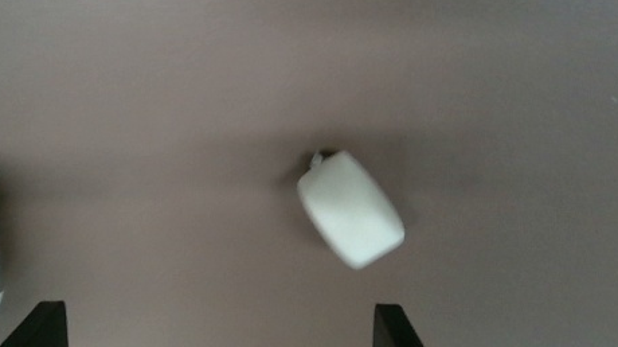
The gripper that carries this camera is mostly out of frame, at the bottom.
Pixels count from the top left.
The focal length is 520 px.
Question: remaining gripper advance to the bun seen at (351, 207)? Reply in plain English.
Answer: The forward distance from the fingertips along the gripper's pointing direction to the bun seen at (351, 207) is 11.6 centimeters.

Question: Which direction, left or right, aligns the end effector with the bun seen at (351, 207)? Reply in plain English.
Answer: Horizontally, the bun seen at (351, 207) is offset from the gripper to the right.

